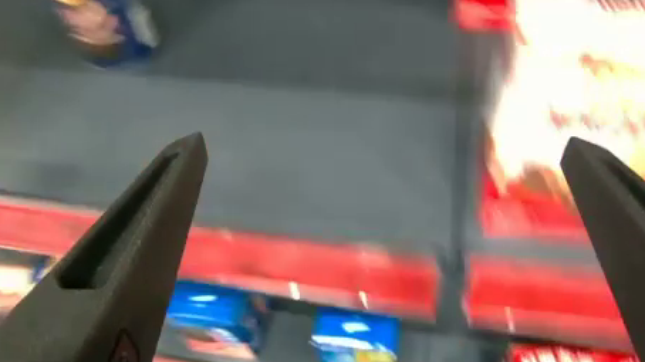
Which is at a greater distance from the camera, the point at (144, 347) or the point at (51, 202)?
the point at (51, 202)
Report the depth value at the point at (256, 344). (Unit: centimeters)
about 63.6 cm
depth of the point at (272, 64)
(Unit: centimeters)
about 41.2 cm
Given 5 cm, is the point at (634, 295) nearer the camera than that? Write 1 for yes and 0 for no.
0
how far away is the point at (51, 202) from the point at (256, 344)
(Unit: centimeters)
about 36.9 cm
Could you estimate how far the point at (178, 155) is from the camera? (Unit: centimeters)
about 11.0 cm
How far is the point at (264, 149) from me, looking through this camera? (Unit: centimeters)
about 35.3 cm
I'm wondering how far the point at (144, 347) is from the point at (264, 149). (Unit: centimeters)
about 27.1 cm
